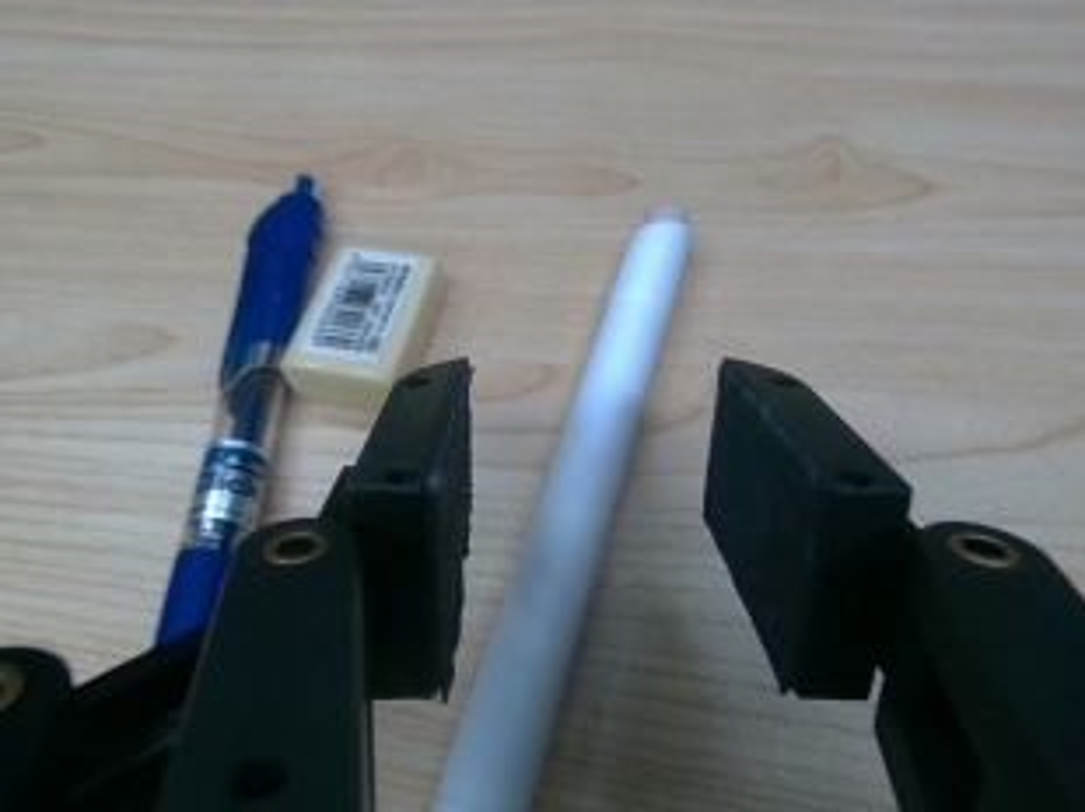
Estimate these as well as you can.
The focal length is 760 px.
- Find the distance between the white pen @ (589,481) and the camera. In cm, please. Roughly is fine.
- Approximately 13 cm.
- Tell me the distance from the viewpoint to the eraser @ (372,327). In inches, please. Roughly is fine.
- Approximately 6 in.
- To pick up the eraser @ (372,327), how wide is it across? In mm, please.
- Approximately 25 mm.
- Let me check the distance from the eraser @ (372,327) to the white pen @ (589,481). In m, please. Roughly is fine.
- Approximately 0.05 m.
